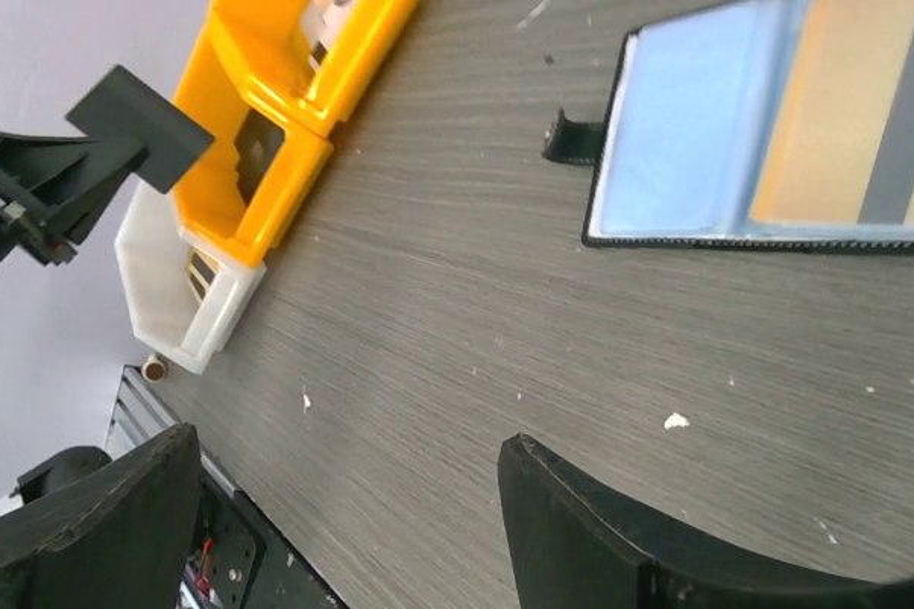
<question>Compute the distance along the gripper's forward axis from the finger tips to the black strap at (574, 137). Report lengths in cm. Number only.</question>
<answer>21.0</answer>
<question>Compute the distance along the gripper's forward axis from the finger tips to the tan credit card at (875, 105). Report lengths in cm. Number only.</question>
<answer>12.9</answer>
<question>For alignment with the tan credit card at (875, 105), is a left correction of the hand required? Return a boolean.</question>
<answer>false</answer>
<question>Am I, at my fingertips, closer than 50 cm to the card holder at (799, 132)? Return a boolean.</question>
<answer>true</answer>
<question>Which side of the fingers is the black strap at (574, 137) on, and how far over in cm? Number only. Use signs: + is right.</question>
<answer>10.7</answer>
